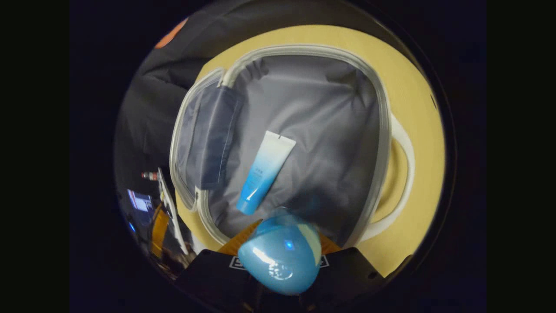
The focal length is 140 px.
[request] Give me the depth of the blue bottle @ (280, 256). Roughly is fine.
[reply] Depth: 5 cm.
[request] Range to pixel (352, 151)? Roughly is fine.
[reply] Pixel (352, 151) sits about 15 cm away.
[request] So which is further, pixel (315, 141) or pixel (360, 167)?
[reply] That would be pixel (315, 141).
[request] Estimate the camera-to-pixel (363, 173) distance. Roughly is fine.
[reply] About 14 cm from the camera.
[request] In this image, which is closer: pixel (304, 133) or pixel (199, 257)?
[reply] Pixel (199, 257) is nearer.
